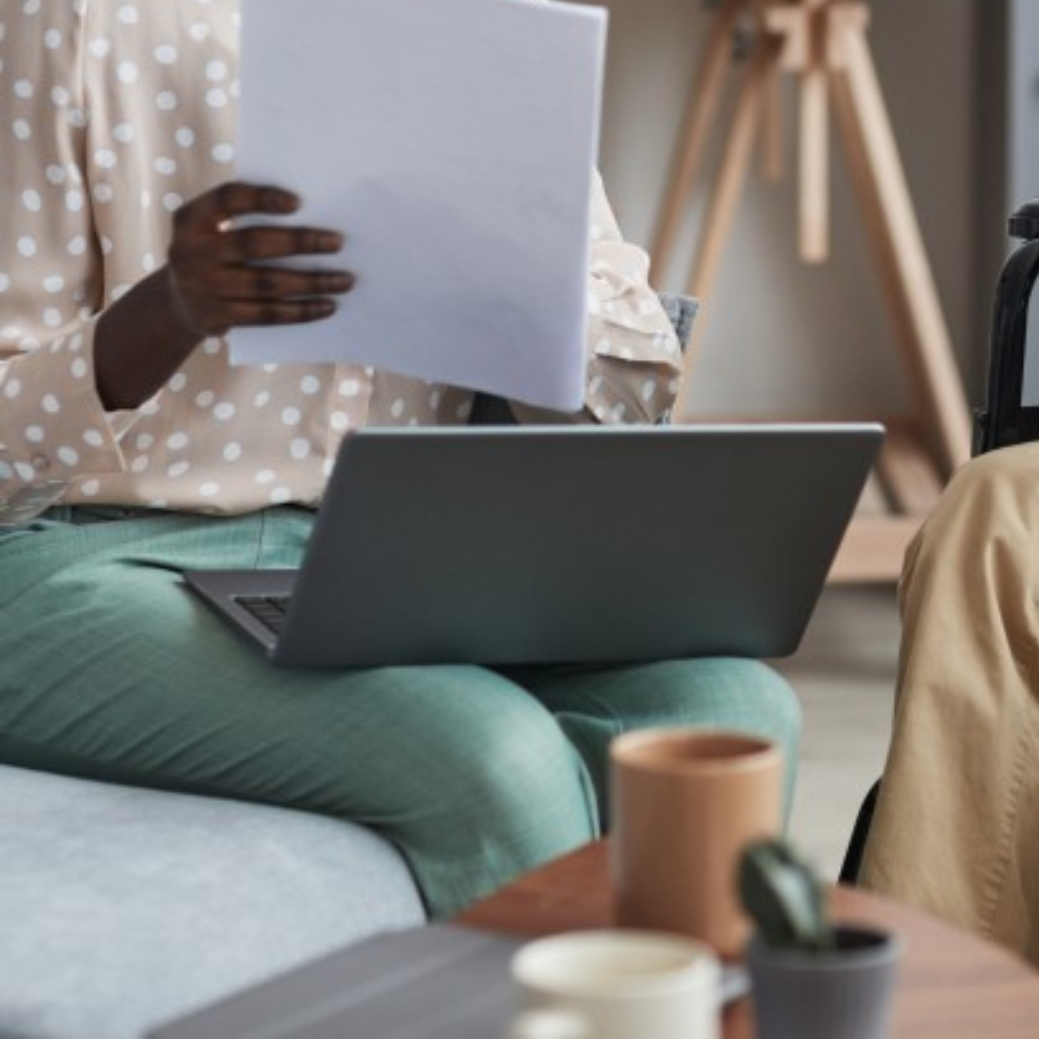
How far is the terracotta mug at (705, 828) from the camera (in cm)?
262.5
